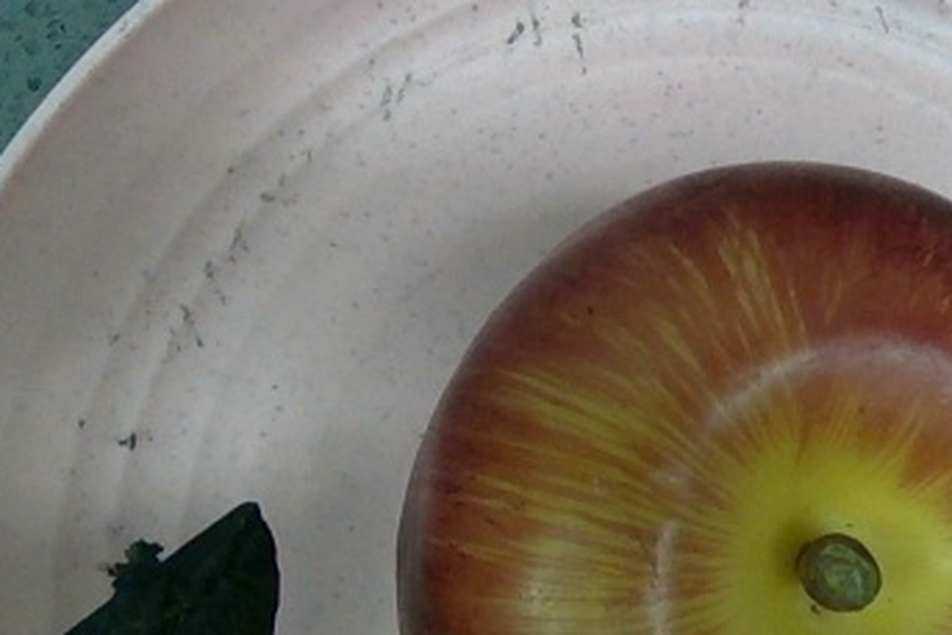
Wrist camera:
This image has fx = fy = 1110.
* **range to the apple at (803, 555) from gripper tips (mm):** 13
